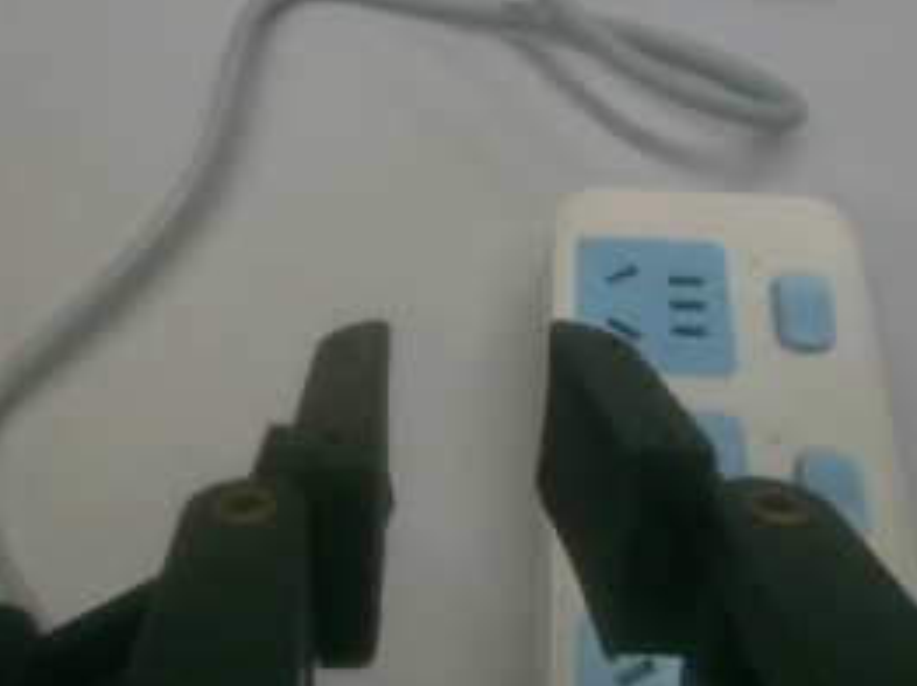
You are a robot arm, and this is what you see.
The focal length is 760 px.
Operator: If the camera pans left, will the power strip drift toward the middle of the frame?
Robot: no
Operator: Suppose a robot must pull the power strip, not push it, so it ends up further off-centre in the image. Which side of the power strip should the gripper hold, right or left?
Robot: right
